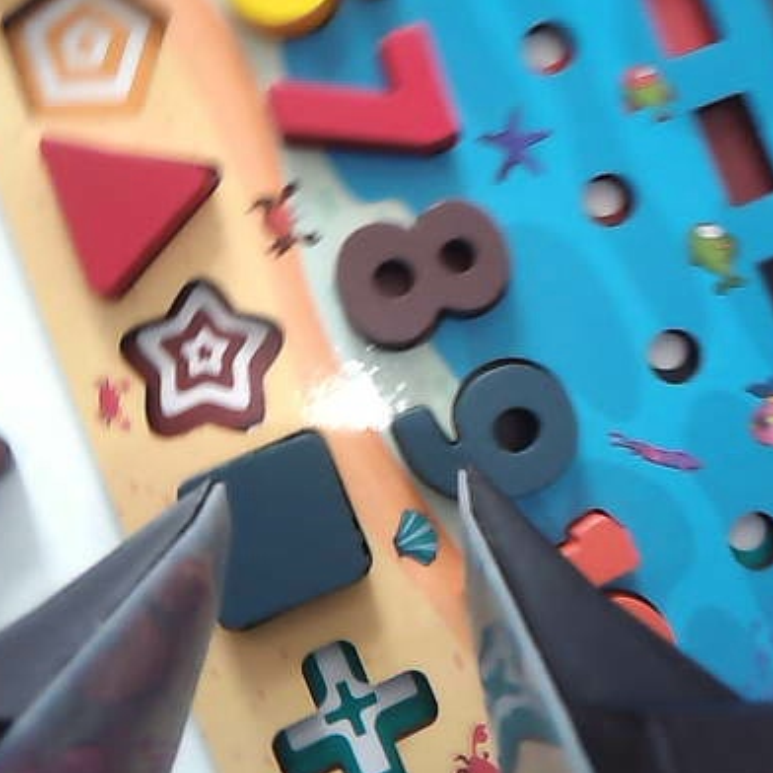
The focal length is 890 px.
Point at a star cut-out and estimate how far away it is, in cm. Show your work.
Position in the image: (206, 357)
Edge pixels: (181, 290), (235, 428)
Size in the image = √((235 - 181)² + (428 - 290)²) = 148 px
Real size ≈ 3.3 cm
Depth = focal length × real size / size in the image = 890 × 3.3 / 148 = 19.8 cm
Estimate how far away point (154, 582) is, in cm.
10.6
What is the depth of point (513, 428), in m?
0.195
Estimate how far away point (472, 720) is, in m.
0.194
